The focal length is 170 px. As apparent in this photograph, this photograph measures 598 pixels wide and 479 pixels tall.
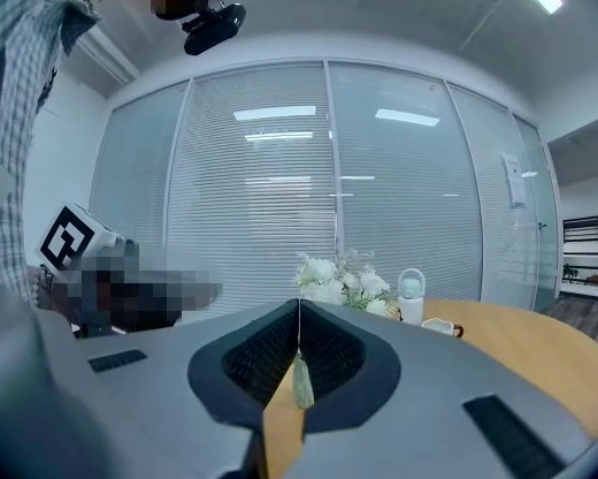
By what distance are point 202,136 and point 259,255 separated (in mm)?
877

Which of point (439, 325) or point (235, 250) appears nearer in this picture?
point (439, 325)

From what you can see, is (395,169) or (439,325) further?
(395,169)

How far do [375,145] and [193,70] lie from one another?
5.274 ft

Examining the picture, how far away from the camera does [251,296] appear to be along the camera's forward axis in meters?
0.962

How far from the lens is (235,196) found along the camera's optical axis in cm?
95.2

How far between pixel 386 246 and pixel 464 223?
0.616 metres

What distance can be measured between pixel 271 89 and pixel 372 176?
917mm

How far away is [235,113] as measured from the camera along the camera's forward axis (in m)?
0.945

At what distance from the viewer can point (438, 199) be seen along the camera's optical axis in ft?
2.938

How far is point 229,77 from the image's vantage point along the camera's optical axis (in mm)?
944

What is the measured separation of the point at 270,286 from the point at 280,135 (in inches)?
35.20

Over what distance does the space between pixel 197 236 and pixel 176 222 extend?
183mm

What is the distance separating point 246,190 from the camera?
949 mm

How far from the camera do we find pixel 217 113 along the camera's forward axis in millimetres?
948

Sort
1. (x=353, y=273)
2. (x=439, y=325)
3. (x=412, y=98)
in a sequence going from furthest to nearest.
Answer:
(x=412, y=98), (x=439, y=325), (x=353, y=273)

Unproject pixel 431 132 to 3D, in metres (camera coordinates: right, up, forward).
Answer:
(0.932, 0.716, 0.885)

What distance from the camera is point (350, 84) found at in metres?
0.904

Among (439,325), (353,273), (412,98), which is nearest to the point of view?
(353,273)

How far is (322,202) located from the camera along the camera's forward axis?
0.941m

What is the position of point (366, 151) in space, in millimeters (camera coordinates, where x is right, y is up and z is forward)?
(405, 520, 911)

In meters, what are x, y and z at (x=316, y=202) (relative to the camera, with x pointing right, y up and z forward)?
(0.099, 0.207, 0.942)

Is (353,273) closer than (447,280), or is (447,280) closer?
(353,273)
